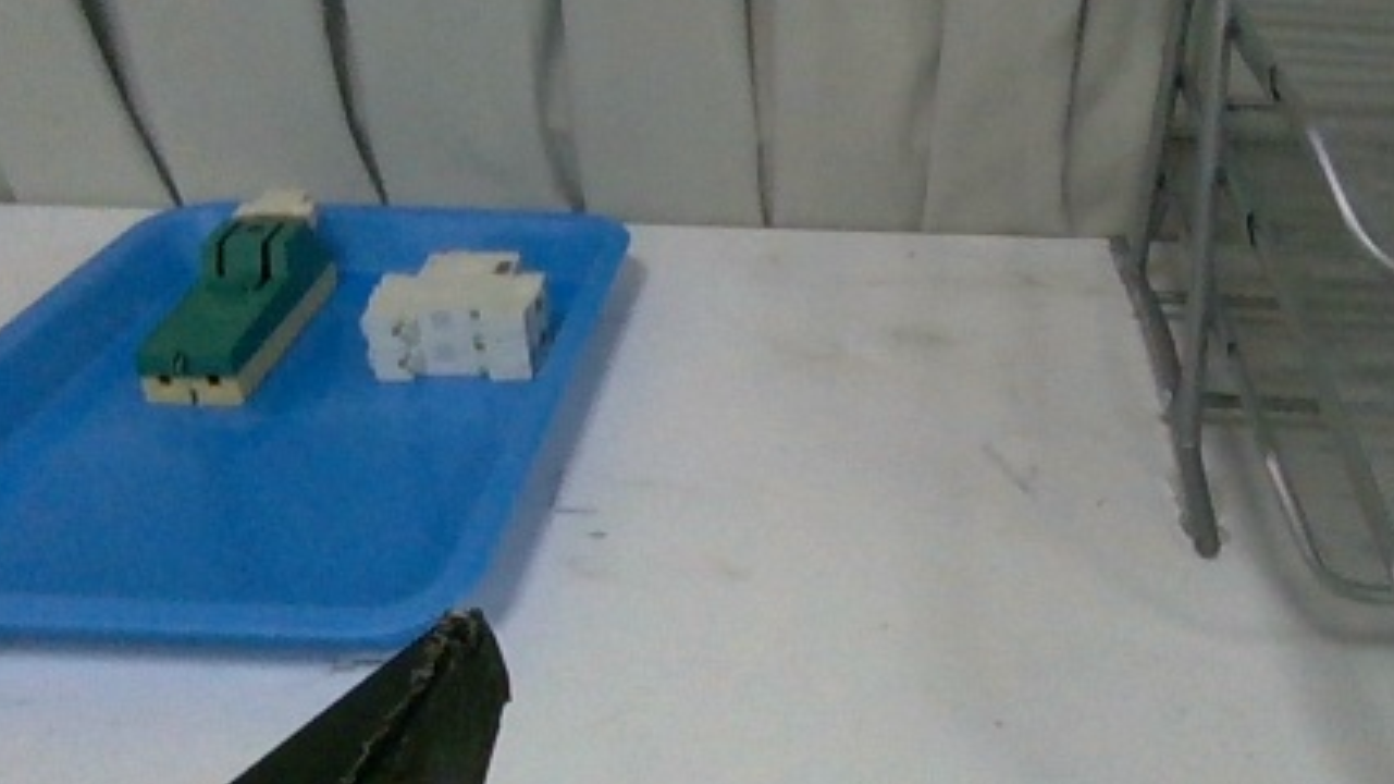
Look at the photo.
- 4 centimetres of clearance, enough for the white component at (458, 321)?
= No.
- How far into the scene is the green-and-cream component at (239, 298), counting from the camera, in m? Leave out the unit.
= 0.639
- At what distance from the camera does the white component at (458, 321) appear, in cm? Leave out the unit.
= 61.8
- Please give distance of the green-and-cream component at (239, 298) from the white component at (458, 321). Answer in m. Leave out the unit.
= 0.118
